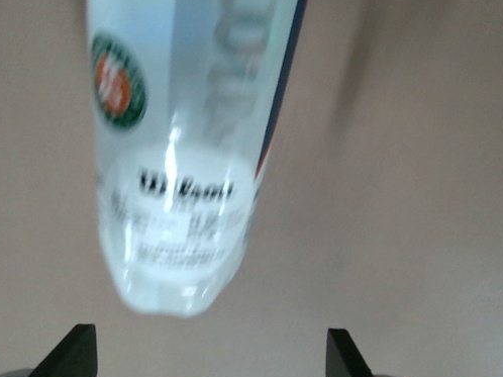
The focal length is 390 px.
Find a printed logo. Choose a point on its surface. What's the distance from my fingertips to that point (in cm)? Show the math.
Where the fingertips would meet: pixel (211, 350), depth ≈ 16.4 cm
Printed logo: pixel (119, 89), depth ≈ 12.2 cm
Forward = object depth - fingertip depth = 12.2 - 16.4 = -4.2 cm
Right of the fingertips ≈ -2.6 cm
Down from the fingertips ≈ -9.8 cm
Total distance = √(forward² + right² + down²) = √((-4.2)² + (-2.6)² + (-9.8)²) = 11.0 cm
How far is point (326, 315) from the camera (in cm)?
31.7
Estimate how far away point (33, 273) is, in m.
0.282
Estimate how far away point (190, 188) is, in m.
0.140
